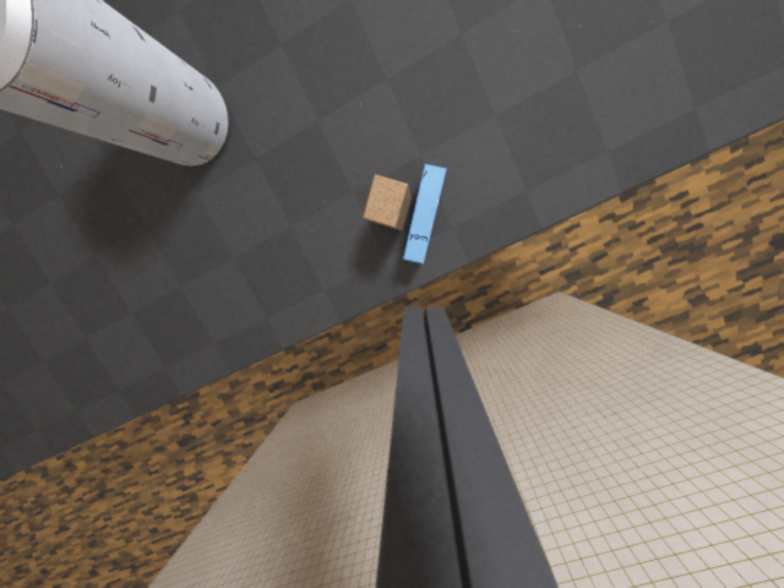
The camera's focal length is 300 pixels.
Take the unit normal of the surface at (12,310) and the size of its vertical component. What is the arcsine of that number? 90°
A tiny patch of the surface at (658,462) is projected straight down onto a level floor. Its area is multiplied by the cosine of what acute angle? 90°
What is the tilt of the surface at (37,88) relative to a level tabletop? 90°
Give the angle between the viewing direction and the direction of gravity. 12°
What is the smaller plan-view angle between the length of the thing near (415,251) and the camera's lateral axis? 77°
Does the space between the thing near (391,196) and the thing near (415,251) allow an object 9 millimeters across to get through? no
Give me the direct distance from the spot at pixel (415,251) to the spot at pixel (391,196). 43 millimeters
